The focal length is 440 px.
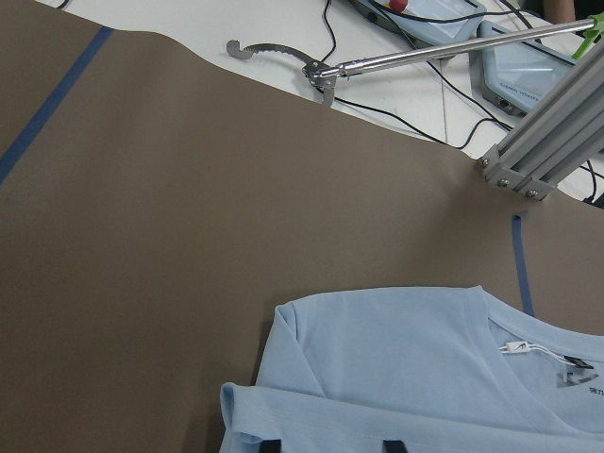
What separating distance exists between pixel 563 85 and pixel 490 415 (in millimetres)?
261

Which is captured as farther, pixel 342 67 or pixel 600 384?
pixel 342 67

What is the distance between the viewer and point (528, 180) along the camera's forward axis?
1.363 ft

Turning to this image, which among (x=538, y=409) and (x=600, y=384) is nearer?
(x=538, y=409)

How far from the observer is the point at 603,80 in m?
0.325

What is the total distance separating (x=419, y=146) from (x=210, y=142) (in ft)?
0.667

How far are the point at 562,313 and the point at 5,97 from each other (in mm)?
463

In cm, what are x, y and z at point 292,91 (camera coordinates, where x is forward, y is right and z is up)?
(57.9, -1.4, 18.2)

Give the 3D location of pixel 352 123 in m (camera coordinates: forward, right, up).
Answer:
(0.414, 0.047, 0.100)

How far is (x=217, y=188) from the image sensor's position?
12.75 inches

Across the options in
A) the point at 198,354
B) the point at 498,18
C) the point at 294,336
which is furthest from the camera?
the point at 498,18

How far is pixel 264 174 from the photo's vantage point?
346mm

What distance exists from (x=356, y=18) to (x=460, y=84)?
20.4 centimetres

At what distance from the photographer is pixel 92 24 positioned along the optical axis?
37.3 centimetres

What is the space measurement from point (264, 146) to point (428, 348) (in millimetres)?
201

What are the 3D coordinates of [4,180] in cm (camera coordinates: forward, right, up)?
(27.4, -18.7, 3.0)

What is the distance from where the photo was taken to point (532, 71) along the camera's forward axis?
2.590 ft

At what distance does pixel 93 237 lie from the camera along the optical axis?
0.274 m

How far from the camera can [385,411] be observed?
0.272 meters

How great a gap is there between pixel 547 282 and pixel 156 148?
345mm

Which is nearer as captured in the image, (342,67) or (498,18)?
(342,67)

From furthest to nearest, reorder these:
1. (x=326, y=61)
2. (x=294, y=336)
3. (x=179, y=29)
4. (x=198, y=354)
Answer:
(x=326, y=61) → (x=179, y=29) → (x=294, y=336) → (x=198, y=354)

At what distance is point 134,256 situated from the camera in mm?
275
